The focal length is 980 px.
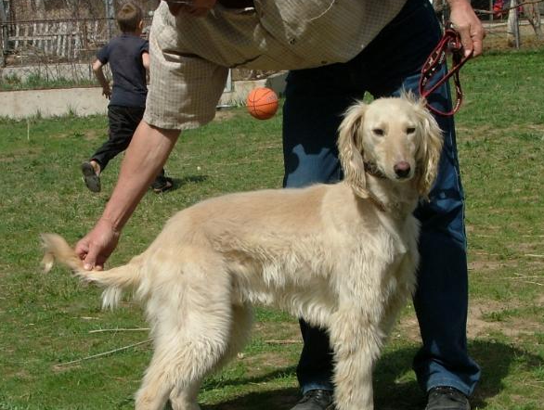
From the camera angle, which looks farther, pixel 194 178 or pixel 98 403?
pixel 194 178

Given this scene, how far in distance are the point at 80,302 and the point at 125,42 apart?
5.31 m

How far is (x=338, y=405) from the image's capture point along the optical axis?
13.6 feet

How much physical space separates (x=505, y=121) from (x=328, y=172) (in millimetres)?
8057

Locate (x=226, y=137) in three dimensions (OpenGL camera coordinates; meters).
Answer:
(-0.60, 0.90, -13.20)

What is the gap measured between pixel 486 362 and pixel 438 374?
69 centimetres

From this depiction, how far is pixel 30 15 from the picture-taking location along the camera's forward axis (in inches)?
742

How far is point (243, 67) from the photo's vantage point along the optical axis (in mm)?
4408

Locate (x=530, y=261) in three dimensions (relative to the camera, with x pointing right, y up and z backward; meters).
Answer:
(1.82, -0.39, -6.88)

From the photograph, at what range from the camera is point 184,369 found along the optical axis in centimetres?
403

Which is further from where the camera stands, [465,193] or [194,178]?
[194,178]

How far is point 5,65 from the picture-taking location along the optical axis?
17.5m

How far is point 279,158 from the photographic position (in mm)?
11431

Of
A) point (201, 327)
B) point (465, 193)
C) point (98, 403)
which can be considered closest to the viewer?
point (201, 327)

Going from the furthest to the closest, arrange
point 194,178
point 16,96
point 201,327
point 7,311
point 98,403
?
point 16,96 > point 194,178 > point 7,311 > point 98,403 > point 201,327

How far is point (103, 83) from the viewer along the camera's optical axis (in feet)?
39.9

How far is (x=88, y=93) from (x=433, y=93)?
12.9 m

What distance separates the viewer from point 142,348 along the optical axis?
562 cm

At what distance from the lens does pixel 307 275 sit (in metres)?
4.22

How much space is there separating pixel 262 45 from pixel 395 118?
0.63 metres

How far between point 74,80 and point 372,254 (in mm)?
13873

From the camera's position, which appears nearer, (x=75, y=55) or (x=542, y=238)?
(x=542, y=238)

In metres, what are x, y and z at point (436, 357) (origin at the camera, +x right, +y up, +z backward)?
(0.76, -0.70, -4.49)
